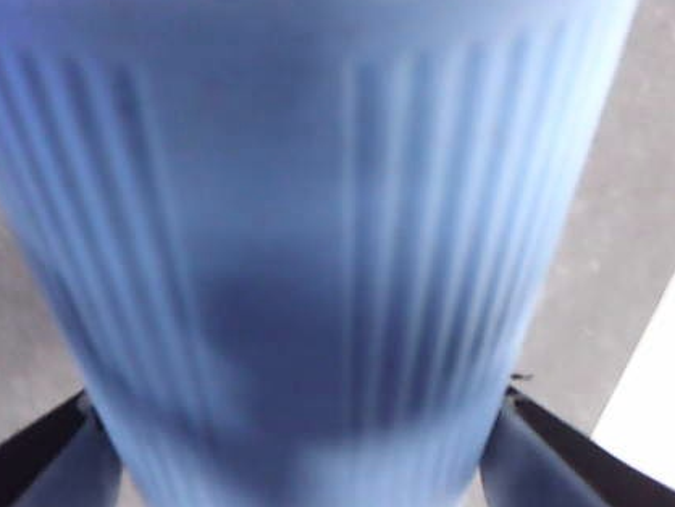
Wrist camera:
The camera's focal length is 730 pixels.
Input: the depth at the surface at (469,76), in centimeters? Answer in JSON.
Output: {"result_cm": 6.1}
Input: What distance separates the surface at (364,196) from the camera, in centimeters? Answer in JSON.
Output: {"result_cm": 6.5}
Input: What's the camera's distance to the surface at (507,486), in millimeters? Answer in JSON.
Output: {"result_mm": 114}
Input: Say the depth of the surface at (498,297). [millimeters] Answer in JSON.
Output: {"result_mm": 83}
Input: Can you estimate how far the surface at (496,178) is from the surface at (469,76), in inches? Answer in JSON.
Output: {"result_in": 0.5}
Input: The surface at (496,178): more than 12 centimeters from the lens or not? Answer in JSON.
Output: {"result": false}
